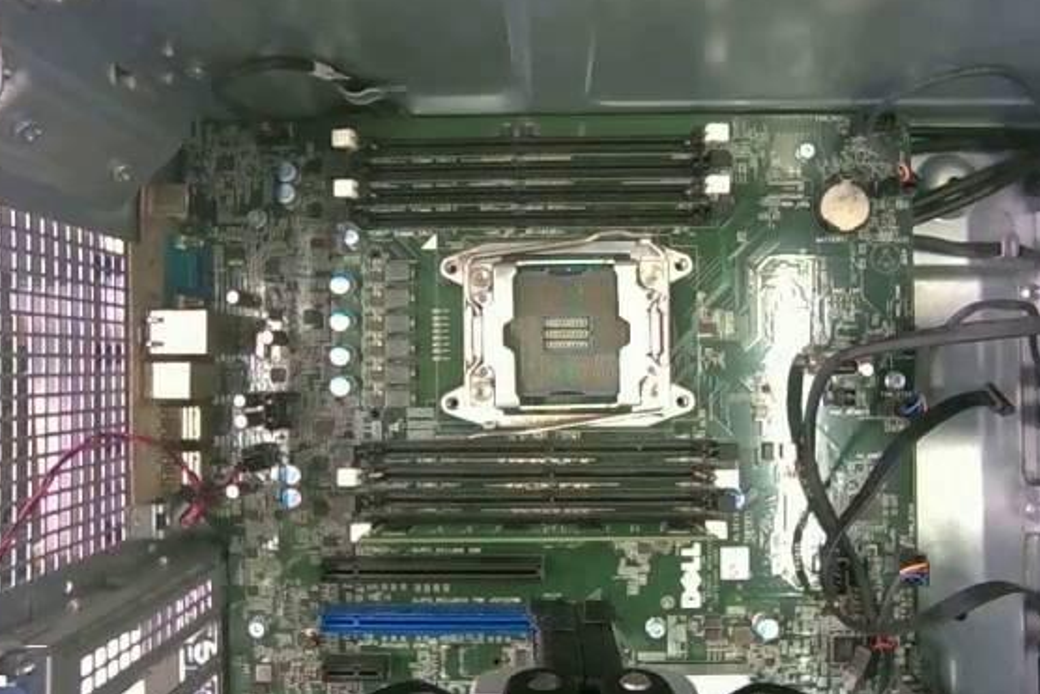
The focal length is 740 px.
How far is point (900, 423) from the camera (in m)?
0.299
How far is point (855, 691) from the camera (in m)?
0.299
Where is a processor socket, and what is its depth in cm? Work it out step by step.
Pixel: (563, 318)
Edge pixels: (465, 335), (669, 332)
Size in the image = sqrt((669 - 465)**2 + (335 - 332)**2) = 204 px
Physical size ~ 8.3 cm
Distance = focal length * physical size / size in the image = 740 * 8.3 / 204 = 30.1 cm
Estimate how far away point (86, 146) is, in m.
0.221
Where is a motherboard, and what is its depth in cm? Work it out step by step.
Pixel: (505, 341)
Edge pixels: (168, 435), (785, 415)
Size in the image = sqrt((785 - 168)**2 + (435 - 415)**2) = 617 px
Physical size ~ 24.8 cm
Distance = focal length * physical size / size in the image = 740 * 24.8 / 617 = 29.7 cm
